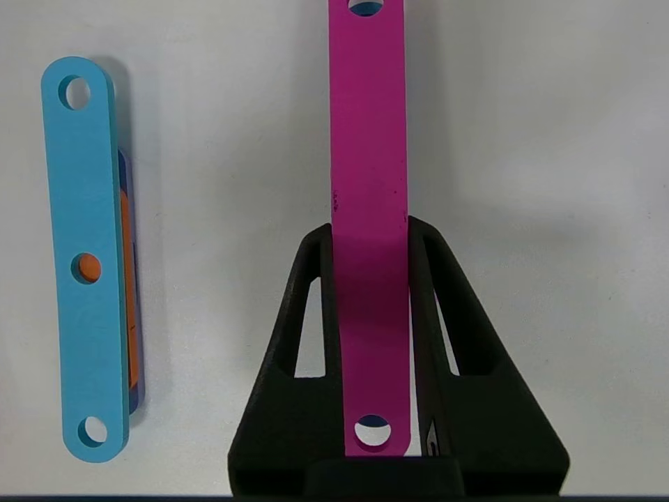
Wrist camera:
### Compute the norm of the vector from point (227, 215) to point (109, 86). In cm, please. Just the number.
4.9

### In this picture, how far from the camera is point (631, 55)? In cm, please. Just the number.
12.5

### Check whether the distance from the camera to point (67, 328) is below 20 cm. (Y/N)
Y

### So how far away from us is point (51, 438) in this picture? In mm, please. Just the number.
153

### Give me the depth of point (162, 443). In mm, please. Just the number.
149

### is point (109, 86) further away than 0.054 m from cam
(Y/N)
Y

